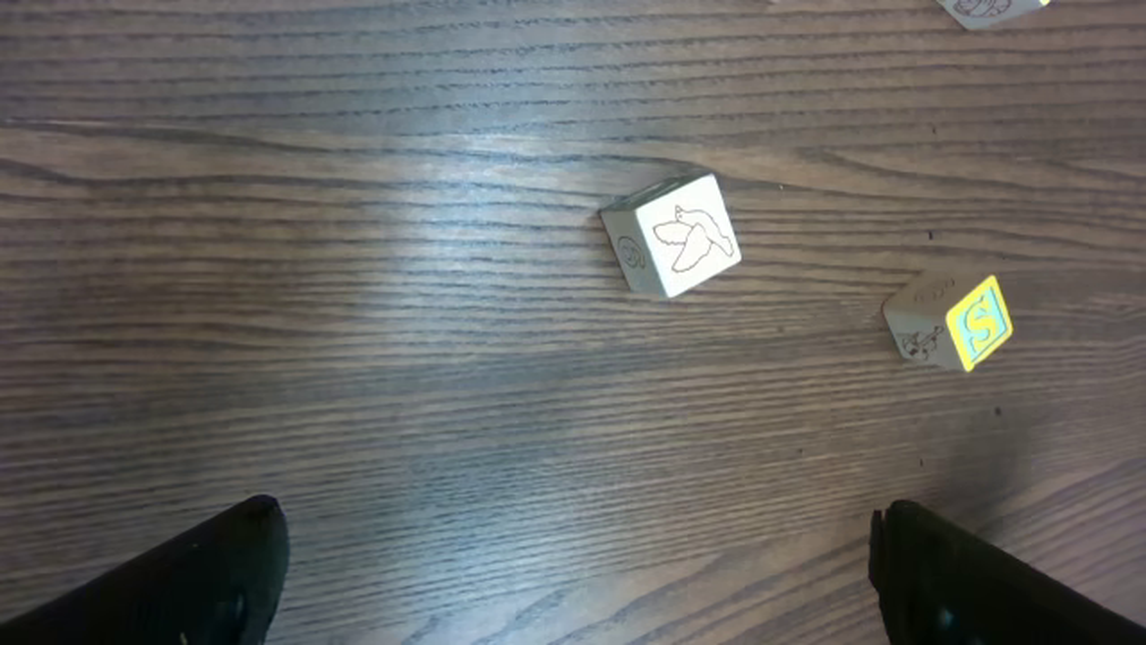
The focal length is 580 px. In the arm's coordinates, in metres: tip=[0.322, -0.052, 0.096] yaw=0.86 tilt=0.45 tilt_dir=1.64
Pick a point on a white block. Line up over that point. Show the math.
White block: at (667, 224)
Spot straight below the gripper: (468, 381)
Error right in the image: about 0.057 m
Error up in the image: about 0.052 m
Image right, in the arm's axes = (cos(yaw), sin(yaw)) = (cos(0.86), sin(0.86)) = (0.652, 0.758)
Image up, in the arm's axes = (-sin(yaw), cos(yaw)) = (-0.758, 0.652)
Move = error right * image right + error up * image up = 0.057 * (0.652, 0.758) + 0.052 * (-0.758, 0.652) = (-0.002, 0.077) m
Target = tip + move = (0.322, -0.052) + (-0.002, 0.077) = (0.320, 0.025) m
Length of the move = sqrt((-0.002)^2 + 0.077^2) = 0.077 m
Lined up already (within 0.02 m)? 0.077 >= 0.02, so no
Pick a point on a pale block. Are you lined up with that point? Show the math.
Pale block: at (949, 319)
Spot straight below the gripper: (468, 381)
Error right in the image: about 0.180 m
Error up in the image: about 0.018 m
Image right, in the arm's axes = (cos(yaw), sin(yaw)) = (cos(0.86), sin(0.86)) = (0.652, 0.758)
Image up, in the arm's axes = (-sin(yaw), cos(yaw)) = (-0.758, 0.652)
Move = error right * image right + error up * image up = 0.180 * (0.652, 0.758) + 0.018 * (-0.758, 0.652) = (0.104, 0.148) m
Target = tip + move = (0.322, -0.052) + (0.104, 0.148) = (0.426, 0.096) m
Length of the move = sqrt(0.104^2 + 0.148^2) = 0.181 m
Lined up (within 0.02 m)? 0.181 >= 0.02, so no
